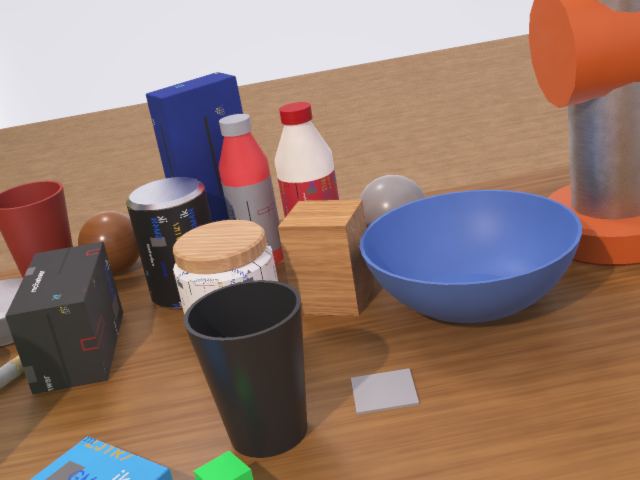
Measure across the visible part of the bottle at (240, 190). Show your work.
Physical size ~ 4.7 cm
Endpoints: (224, 194), (272, 185)
Apparent size = sqrt((272 - 224)**2 + (194 - 185)**2) = 49 px
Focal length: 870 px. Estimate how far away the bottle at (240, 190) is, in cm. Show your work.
Depth = focal length * physical size / apparent size = 870 * 4.7 / 49 = 83.4 cm
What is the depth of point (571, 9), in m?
0.70
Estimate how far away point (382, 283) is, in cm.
71.5
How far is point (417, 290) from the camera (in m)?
0.68
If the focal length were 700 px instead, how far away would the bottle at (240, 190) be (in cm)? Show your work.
Depth = focal length * physical size / apparent size = 700 * 4.7 / 49 = 67.1 cm
